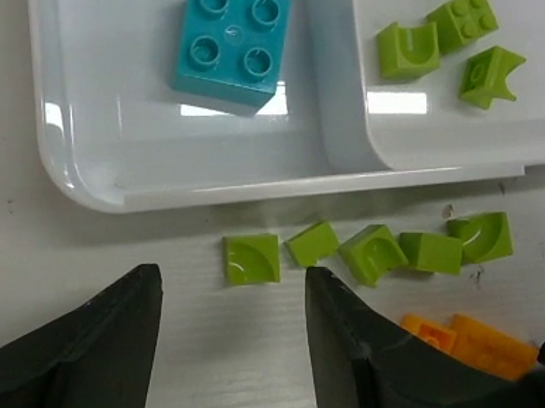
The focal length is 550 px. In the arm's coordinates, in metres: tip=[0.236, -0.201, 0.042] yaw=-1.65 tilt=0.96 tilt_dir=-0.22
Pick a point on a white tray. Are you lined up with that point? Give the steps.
White tray: at (127, 150)
Where the gripper would land if lowered vertically: (224, 273)
Offset right in the image ≈ -0.031 m
Offset up in the image ≈ 0.040 m
Image right, in the arm's axes = (cos(yaw), sin(yaw)) = (cos(-1.65), sin(-1.65)) = (-0.079, -0.997)
Image up, in the arm's axes = (-sin(yaw), cos(yaw)) = (0.997, -0.079)
Move = offset right × image right + offset up × image up = -0.031 × (-0.079, -0.997) + 0.040 × (0.997, -0.079) = (0.042, 0.028) m
Goal = tip + move = (0.236, -0.201) + (0.042, 0.028) = (0.278, -0.173) m
Length of the move = √(0.042² + 0.028²) = 0.050 m
Lined up (within 0.02 m)? 0.050 ≥ 0.02, so no
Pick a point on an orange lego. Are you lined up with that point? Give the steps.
Orange lego: at (482, 348)
Where the gripper would land if lowered vertically: (224, 273)
Offset right in the image ≈ 0.094 m
Offset up in the image ≈ -0.029 m
Image right, in the arm's axes = (cos(yaw), sin(yaw)) = (cos(-1.65), sin(-1.65)) = (-0.079, -0.997)
Image up, in the arm's axes = (-sin(yaw), cos(yaw)) = (0.997, -0.079)
Move = offset right × image right + offset up × image up = 0.094 × (-0.079, -0.997) + (-0.029) × (0.997, -0.079) = (-0.036, -0.091) m
Goal = tip + move = (0.236, -0.201) + (-0.036, -0.091) = (0.200, -0.292) m
Length of the move = √((-0.036)² + (-0.091)²) = 0.098 m
Lined up (within 0.02 m)? 0.098 ≥ 0.02, so no
